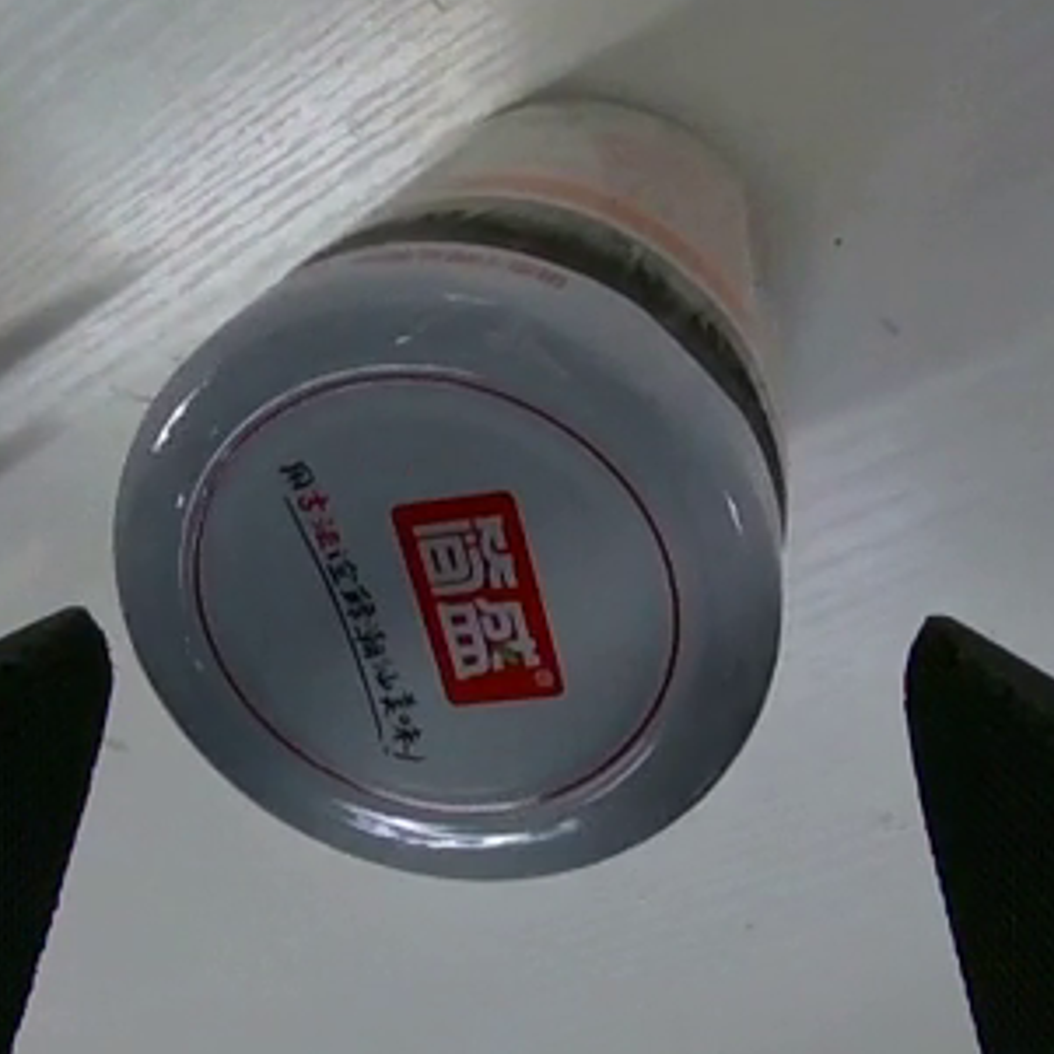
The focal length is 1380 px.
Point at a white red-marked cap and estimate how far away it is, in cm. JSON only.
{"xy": [449, 519], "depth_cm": 11.7}
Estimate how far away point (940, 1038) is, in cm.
25.3
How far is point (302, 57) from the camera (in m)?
0.200
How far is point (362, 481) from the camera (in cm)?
11.7
